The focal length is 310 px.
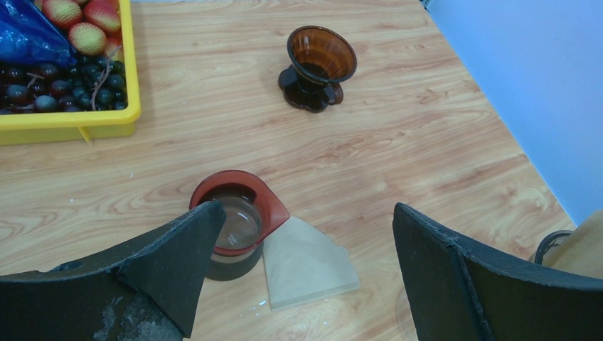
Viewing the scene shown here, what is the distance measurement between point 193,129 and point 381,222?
29.5 cm

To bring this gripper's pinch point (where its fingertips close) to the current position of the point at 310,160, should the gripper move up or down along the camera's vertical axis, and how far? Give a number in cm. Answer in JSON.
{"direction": "up", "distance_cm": 3.5}

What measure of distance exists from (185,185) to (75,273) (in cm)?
33.6

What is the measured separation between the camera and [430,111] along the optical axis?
0.580 metres

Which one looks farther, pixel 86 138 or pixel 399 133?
pixel 399 133

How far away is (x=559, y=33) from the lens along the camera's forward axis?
568 millimetres

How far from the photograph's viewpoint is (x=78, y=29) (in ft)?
1.153

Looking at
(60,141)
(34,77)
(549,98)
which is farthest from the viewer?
(549,98)

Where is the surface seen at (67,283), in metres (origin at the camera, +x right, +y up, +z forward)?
(-0.044, -0.020, 0.055)

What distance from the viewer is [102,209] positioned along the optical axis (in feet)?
1.134

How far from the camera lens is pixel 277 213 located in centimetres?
27.7

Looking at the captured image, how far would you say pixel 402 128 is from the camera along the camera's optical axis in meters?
0.538

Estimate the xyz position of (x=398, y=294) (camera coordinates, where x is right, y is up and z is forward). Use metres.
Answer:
(0.122, -0.161, 0.407)

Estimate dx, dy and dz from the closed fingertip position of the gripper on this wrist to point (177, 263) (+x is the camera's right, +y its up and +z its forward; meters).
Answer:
(-0.042, -0.013, -0.047)

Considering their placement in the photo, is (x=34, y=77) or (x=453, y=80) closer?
(x=34, y=77)

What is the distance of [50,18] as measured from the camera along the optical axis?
34.4 cm

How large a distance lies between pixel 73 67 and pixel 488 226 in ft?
2.084

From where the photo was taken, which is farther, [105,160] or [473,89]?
[473,89]

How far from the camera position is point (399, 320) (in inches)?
15.45

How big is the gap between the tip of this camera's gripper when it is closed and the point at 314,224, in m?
0.270

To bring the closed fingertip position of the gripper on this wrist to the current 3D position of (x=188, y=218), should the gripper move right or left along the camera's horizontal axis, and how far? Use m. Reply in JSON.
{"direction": "left", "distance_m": 0.044}

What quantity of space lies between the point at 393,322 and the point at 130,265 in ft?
1.272

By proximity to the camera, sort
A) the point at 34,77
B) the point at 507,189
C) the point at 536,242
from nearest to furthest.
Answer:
the point at 34,77, the point at 536,242, the point at 507,189

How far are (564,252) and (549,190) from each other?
0.439 meters

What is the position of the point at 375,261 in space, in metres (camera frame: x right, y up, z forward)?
(0.092, -0.120, 0.418)

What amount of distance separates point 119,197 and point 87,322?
34.3 centimetres

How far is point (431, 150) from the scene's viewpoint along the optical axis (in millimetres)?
537
